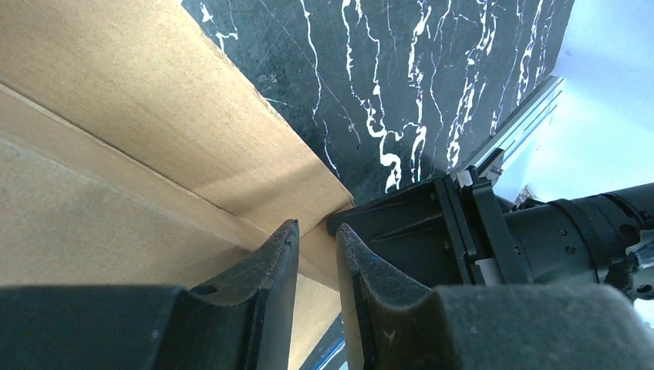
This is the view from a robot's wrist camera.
Now find how far point (510, 307) is from point (140, 23).
A: 36.1 inches B: 18.7 inches C: 5.0 inches D: 9.7 inches
C: 5.0 inches
Now find how far point (483, 62) is from point (475, 252).
A: 9.5 inches B: 6.1 inches
A: 9.5 inches
Now find how far point (477, 116) is from point (197, 266).
A: 3.0 inches B: 6.5 inches C: 14.1 inches
C: 14.1 inches
What is the distance between the camera and point (475, 252)?
A: 6.7 inches B: 4.4 inches C: 15.5 inches D: 10.2 inches
A: 6.7 inches
In this picture, how far from the camera is point (510, 307)?
A: 1.3 inches B: 2.4 inches
A: 1.3 inches
What is the depth value of point (197, 266)?
A: 1.7 inches B: 3.4 inches C: 2.4 inches D: 4.8 inches
D: 4.8 inches
camera to point (483, 62) distance pls
A: 13.0 inches B: 6.3 inches C: 1.5 inches D: 3.0 inches
A: 13.0 inches
